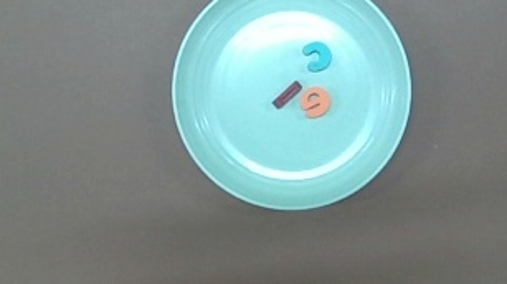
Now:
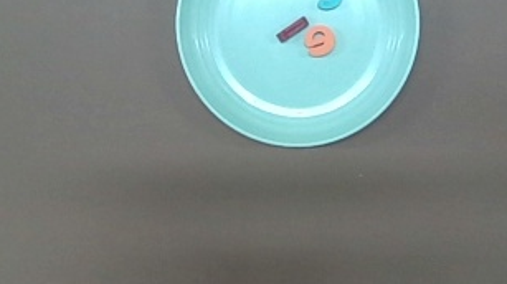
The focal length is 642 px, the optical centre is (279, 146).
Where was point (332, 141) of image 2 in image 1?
[341, 198]
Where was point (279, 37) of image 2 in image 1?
[275, 103]
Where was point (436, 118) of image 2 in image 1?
[440, 159]
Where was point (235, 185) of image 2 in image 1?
[253, 254]
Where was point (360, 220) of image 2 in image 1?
[382, 270]
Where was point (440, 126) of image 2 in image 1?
[445, 166]
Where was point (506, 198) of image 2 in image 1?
out of view
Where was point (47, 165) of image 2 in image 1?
[64, 261]
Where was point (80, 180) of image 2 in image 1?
[99, 271]
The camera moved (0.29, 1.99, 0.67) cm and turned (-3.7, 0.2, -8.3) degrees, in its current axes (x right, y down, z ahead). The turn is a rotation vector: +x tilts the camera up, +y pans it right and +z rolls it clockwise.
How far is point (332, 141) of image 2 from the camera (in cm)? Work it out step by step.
Same point in image 1: (341, 198)
Lens distortion: small
With the camera's turn undone = (341, 198) rotated by (3.7, -0.2, 8.3) degrees = (333, 165)
Disparity in y = 165 - 141 = 24 px
Pixels from centre = 165 - 146 = 19 px
Depth = (focal length × move down - pixels from centre × move ahead) / disparity = (642 × 1.99 - 19 × 0.67) / 24 = (1277.58 - 12.73) / 24 = 1264.85 / 24 = 52.7 cm
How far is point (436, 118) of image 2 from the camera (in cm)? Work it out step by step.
Same point in image 1: (440, 159)
Lens distortion: small
With the camera's turn undone = (440, 159) rotated by (3.7, -0.2, 8.3) degrees = (437, 141)
Disparity in y = 141 - 118 = 23 px
Pixels from centre = 141 - 146 = -5 px
Depth = (focal length × move down - pixels from centre × move ahead) / disparity = (642 × 1.99 - (-5) × 0.67) / 23 = (1277.58 - (-3.35)) / 23 = 1280.93 / 23 = 55.7 cm
